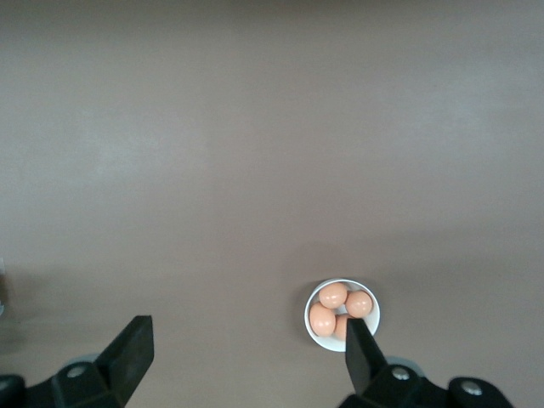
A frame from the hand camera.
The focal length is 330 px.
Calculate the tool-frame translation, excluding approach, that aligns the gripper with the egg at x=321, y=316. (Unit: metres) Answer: 0.089 to the right, 0.155 down
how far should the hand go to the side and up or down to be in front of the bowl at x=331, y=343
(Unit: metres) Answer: 0.106 to the right, 0.201 down
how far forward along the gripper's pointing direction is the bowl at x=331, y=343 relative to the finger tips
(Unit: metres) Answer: 0.336
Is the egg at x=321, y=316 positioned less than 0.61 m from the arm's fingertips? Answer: yes
